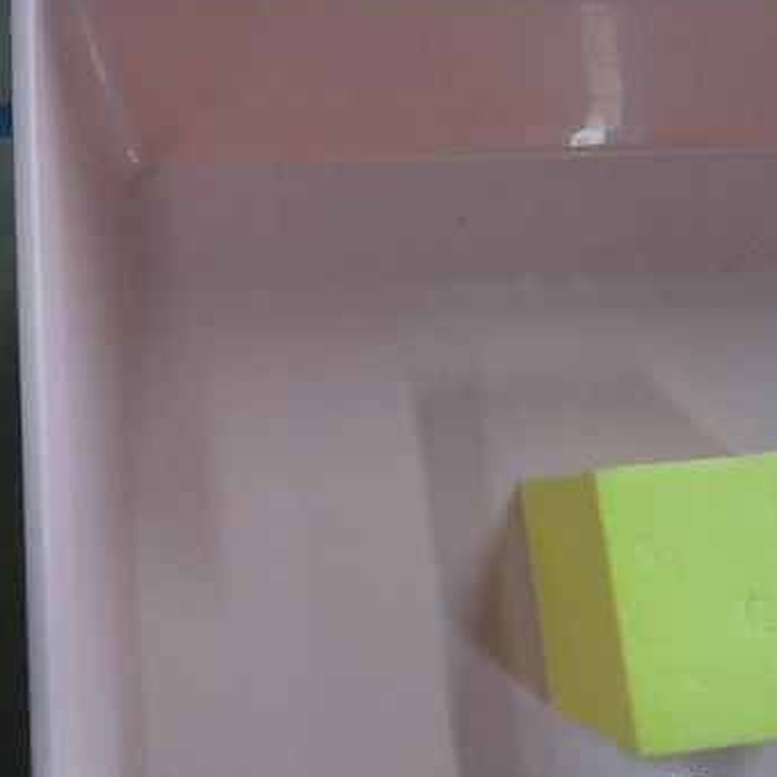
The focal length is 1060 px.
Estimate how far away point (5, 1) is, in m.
0.308
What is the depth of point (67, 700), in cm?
18.8
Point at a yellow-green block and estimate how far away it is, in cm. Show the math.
Pixel: (721, 599)
Endpoints: (700, 461), (734, 742)
Size in the image = √((734 - 700)² + (742 - 461)²) = 283 px
Real size ≈ 6.0 cm
Depth = focal length · real size / size in the image = 1060 · 6.0 / 283 = 22.5 cm
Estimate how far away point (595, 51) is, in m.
0.252
